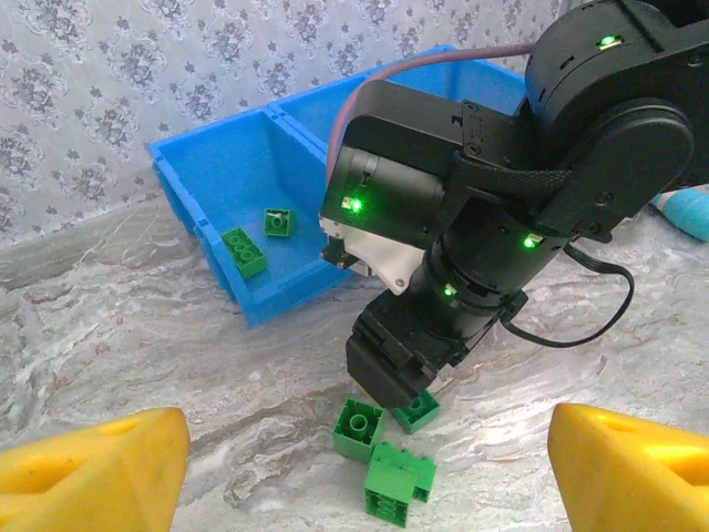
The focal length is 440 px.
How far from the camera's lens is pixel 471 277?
231 mm

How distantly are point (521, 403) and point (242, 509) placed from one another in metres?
0.246

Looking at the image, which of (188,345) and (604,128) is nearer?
(604,128)

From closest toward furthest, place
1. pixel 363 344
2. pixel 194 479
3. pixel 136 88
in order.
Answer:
pixel 363 344 < pixel 194 479 < pixel 136 88

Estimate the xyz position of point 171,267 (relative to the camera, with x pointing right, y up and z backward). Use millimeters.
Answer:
(-225, -1, -516)

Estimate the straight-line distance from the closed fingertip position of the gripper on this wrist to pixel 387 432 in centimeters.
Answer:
29.6

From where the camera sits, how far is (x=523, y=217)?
198 mm

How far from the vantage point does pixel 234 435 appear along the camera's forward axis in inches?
14.67

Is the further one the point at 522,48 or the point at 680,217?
the point at 680,217

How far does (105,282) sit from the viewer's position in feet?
1.657

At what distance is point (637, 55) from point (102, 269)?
55.5cm

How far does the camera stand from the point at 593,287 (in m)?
0.465

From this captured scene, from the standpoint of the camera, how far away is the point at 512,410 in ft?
1.235

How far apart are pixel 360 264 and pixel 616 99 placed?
18.9cm

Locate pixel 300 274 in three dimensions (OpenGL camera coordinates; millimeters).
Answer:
(-58, -7, -425)

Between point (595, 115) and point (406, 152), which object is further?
point (406, 152)

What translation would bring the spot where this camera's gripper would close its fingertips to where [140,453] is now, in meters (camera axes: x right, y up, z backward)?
(-0.040, 0.002, 0.017)

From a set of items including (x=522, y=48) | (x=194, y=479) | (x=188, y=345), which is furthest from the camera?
(x=188, y=345)

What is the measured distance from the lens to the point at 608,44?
15.6 cm

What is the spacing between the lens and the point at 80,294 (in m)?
0.493

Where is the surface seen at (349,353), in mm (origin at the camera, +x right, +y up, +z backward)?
(-7, -60, -301)

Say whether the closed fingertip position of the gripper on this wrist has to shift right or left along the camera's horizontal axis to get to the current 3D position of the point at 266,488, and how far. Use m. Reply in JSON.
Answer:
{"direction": "left", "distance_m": 0.075}

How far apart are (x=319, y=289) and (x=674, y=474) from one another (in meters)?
0.396

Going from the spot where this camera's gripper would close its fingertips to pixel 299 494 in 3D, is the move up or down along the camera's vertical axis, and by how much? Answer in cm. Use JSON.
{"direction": "down", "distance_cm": 14.3}

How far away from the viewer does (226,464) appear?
35.6cm

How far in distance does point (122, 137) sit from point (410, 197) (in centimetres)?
52.1

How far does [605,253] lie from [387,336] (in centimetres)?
35.7
